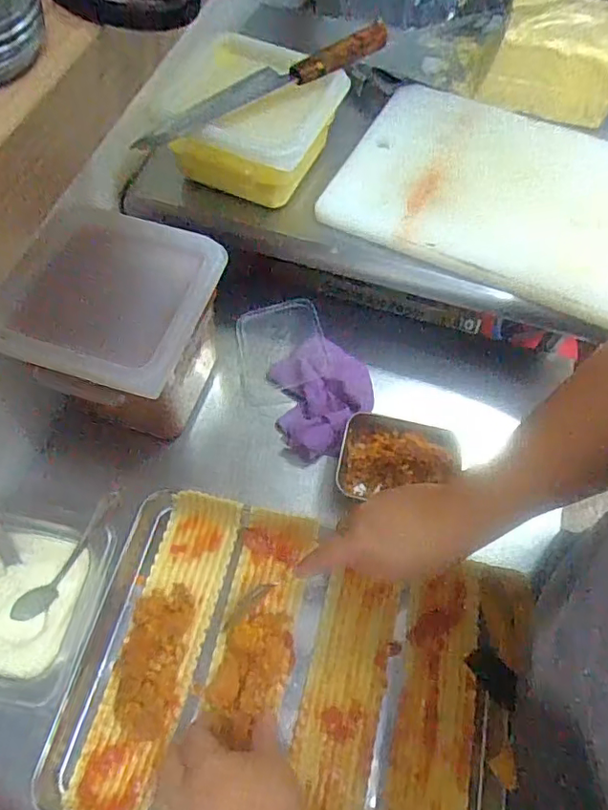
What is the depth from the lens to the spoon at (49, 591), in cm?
53.0
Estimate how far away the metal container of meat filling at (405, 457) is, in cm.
62.3
